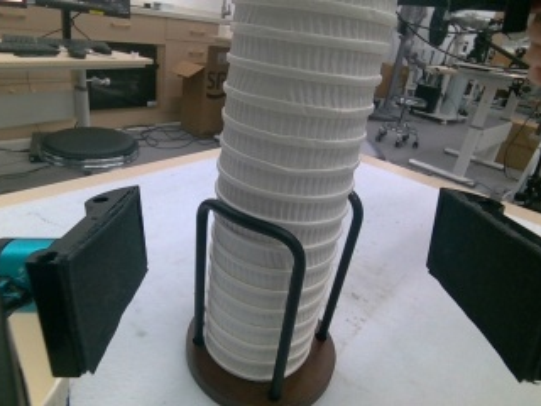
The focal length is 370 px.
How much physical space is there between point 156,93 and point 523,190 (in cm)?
250.0

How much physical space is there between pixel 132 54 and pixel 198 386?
5.837 ft

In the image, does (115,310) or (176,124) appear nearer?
(115,310)

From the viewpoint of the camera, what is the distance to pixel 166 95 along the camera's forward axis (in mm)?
2914

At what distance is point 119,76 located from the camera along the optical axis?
2.584 meters

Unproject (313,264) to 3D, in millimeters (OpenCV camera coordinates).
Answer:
(23, 34, 202)

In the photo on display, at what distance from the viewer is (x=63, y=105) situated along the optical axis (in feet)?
6.021

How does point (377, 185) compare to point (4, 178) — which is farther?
point (4, 178)

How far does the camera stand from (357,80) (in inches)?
6.33

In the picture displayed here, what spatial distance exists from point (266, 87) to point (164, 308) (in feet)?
0.676

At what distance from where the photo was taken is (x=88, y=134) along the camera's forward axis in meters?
1.288

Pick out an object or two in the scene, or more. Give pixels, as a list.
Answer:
- wire holder (267,286)

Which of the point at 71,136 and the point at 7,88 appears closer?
the point at 71,136

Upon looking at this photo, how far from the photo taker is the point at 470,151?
271.8cm

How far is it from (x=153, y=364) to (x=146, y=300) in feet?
0.217

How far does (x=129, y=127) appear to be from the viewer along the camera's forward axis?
2.758 meters

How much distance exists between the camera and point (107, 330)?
0.071m

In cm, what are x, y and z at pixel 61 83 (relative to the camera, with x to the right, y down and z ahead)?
(-111.8, -63.8, 189.1)
